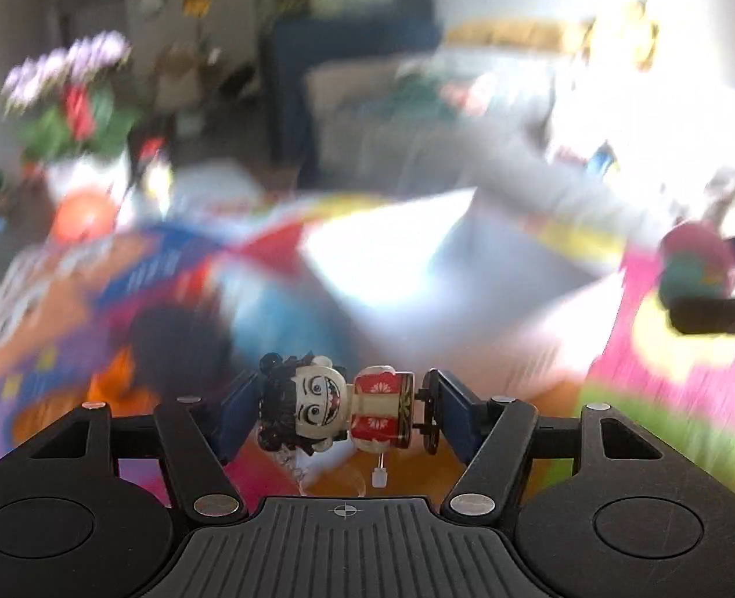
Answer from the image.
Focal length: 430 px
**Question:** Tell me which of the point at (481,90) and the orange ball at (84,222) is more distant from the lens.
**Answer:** the point at (481,90)

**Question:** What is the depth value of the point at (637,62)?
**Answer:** 105.6cm

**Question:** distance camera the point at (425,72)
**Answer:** 171.7cm

